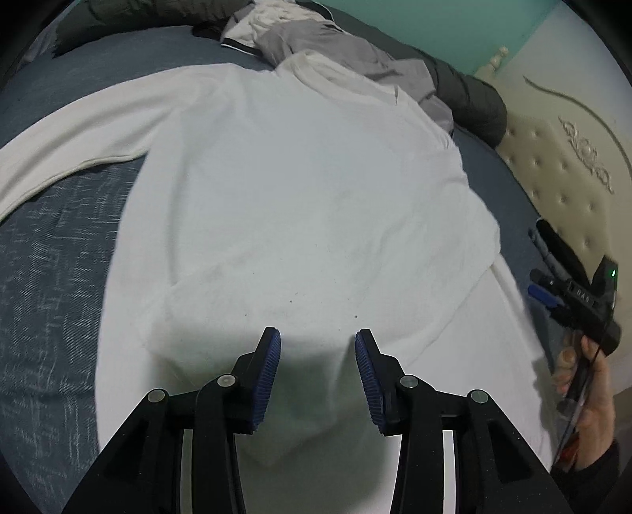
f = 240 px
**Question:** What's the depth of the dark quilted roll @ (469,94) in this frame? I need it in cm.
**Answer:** 59.8

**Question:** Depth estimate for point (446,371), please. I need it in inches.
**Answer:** 6.2

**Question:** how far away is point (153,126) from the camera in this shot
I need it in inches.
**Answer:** 5.5

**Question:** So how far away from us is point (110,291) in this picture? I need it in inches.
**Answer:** 3.6

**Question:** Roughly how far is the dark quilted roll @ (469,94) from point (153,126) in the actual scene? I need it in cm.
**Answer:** 99.7

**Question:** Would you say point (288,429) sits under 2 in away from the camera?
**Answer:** no

